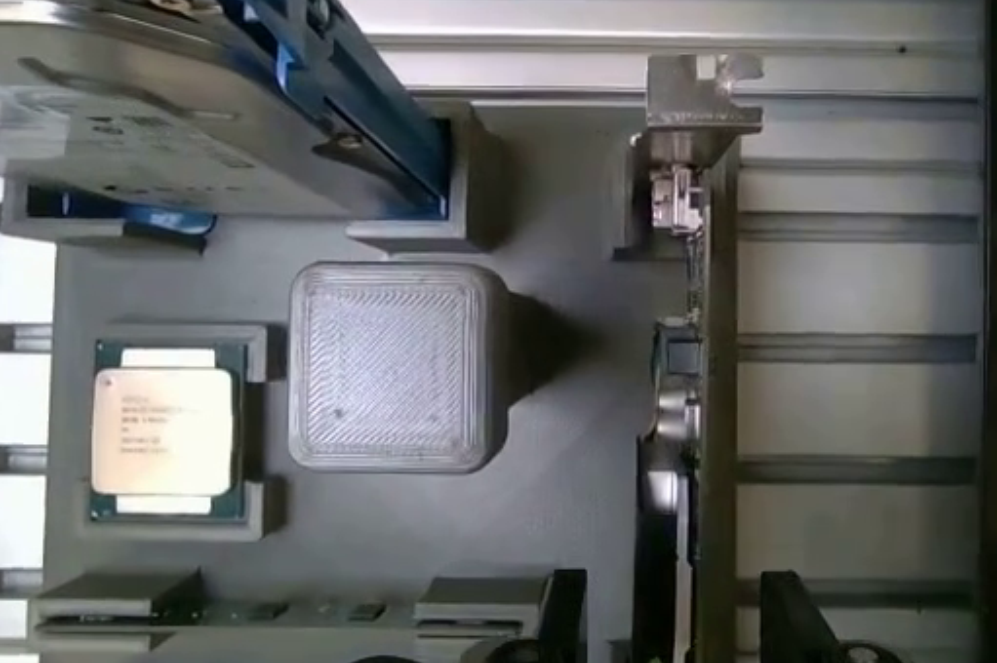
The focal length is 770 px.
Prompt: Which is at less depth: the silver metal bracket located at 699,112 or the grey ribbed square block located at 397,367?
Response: The grey ribbed square block

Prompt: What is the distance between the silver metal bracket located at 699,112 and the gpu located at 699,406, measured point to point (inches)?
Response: 3 inches

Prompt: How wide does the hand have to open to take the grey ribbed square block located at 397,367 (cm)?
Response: 3 centimeters

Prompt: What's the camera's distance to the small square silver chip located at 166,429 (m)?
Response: 0.23 meters

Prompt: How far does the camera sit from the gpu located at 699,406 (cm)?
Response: 17 centimeters

